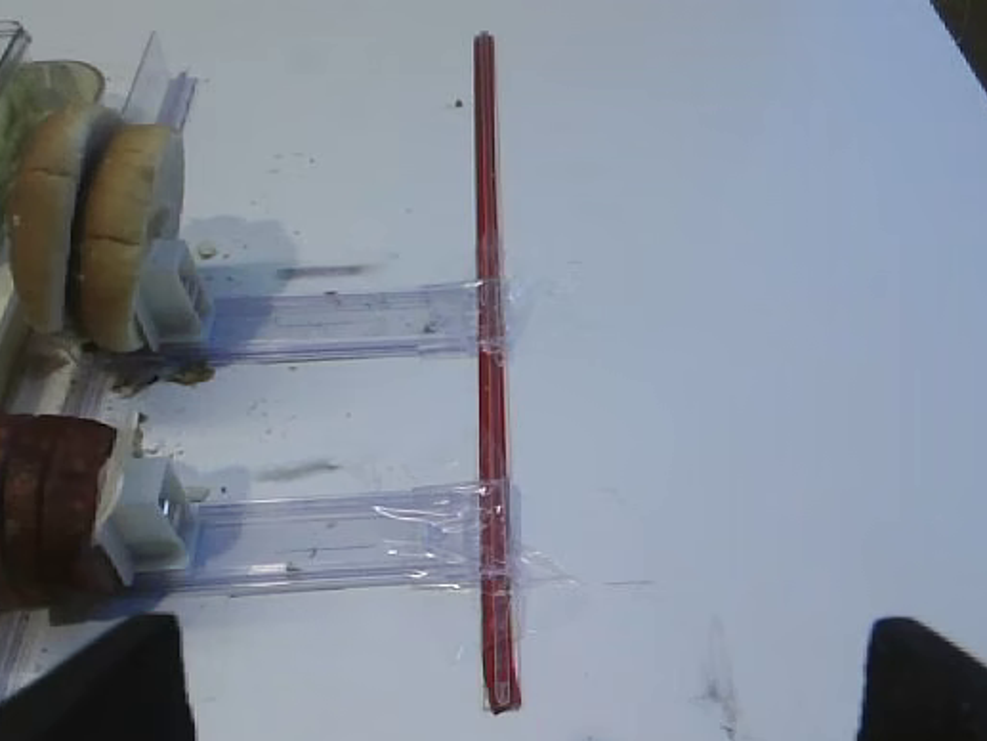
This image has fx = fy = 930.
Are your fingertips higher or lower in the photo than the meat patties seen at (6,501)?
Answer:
Lower.
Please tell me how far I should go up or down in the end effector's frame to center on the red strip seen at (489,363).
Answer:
36 millimetres down.
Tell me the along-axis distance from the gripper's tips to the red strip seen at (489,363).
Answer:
248 millimetres.
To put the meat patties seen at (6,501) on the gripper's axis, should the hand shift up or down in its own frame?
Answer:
Down.
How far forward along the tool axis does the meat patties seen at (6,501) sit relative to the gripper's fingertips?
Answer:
137 millimetres.
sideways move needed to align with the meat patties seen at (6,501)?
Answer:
143 millimetres to the left.
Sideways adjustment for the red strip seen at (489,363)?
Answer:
13 millimetres to the left.
